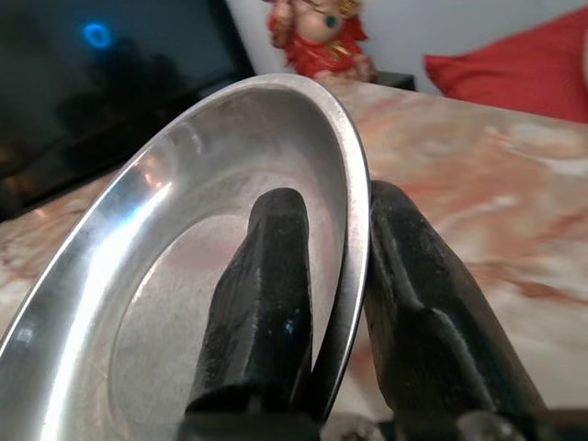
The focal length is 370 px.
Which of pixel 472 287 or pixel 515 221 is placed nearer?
pixel 472 287

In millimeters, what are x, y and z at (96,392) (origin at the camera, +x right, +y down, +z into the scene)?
(-89, 79, 165)

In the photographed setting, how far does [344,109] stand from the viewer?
0.356 ft

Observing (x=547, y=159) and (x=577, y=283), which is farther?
(x=547, y=159)

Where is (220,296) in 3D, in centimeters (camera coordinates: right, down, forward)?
(-1.3, 1.4, 6.5)

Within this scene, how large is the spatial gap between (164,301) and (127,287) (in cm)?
4.0

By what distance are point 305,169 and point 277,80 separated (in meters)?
0.038

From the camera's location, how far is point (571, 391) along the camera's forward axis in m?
0.159

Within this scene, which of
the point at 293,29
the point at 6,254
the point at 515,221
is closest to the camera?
the point at 515,221

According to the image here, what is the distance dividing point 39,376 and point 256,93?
0.170 metres

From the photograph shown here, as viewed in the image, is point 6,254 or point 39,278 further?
point 6,254

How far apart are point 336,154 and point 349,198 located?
2.4 cm

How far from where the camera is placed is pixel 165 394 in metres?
0.135

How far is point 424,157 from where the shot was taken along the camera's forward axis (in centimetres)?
37.6

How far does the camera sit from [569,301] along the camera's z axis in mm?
192

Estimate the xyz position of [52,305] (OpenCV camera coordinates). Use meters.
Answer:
(-0.129, 0.047, 0.197)

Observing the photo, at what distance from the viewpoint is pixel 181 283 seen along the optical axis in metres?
0.173

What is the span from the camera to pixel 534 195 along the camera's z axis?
26.8 cm

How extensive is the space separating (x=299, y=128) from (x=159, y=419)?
0.117m

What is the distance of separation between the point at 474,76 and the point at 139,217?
0.859 m

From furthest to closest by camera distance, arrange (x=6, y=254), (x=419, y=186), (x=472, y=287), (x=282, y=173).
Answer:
(x=6, y=254)
(x=419, y=186)
(x=282, y=173)
(x=472, y=287)

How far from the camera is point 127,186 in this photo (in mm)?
215

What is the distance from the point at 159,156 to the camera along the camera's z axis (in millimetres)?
209
